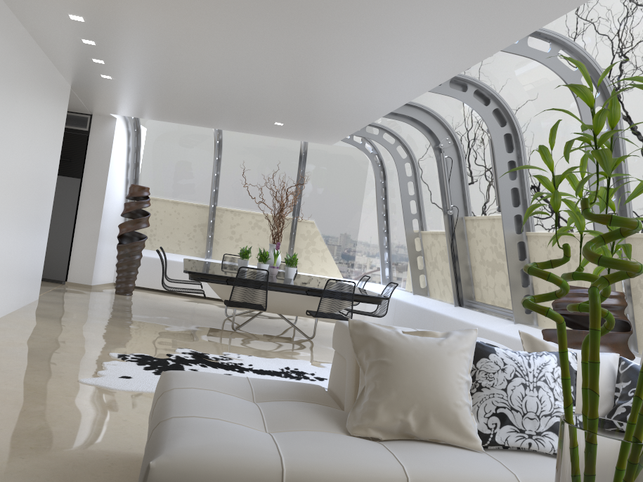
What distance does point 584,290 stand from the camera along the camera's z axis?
4.45 meters

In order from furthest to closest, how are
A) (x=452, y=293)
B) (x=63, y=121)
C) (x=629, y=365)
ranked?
(x=452, y=293) > (x=63, y=121) > (x=629, y=365)

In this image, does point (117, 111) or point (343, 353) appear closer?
point (343, 353)

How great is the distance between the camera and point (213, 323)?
28.0 feet

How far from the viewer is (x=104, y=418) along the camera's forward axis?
3.82 m

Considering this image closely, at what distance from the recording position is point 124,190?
1136 cm

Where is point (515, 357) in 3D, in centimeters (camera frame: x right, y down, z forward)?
(89, 53, 285)

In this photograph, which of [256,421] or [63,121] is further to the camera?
[63,121]

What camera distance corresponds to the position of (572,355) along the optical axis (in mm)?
2982

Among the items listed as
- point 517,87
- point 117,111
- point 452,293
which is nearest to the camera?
point 517,87

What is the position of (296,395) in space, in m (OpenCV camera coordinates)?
(-0.12, 0.77, 3.11)

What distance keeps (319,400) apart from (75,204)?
8.53m

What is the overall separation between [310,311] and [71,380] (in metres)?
3.38

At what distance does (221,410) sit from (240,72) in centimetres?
452

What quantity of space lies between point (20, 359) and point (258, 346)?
285 centimetres

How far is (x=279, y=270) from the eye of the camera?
10.6 metres

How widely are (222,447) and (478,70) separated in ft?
17.0

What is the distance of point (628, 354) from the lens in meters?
4.35

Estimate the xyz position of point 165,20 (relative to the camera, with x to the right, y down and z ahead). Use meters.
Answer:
(-1.29, -1.82, 5.15)

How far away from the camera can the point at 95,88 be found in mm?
8326

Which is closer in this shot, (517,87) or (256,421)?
(256,421)

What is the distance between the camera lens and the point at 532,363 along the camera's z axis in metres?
2.83

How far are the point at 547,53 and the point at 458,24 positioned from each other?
48.3 inches
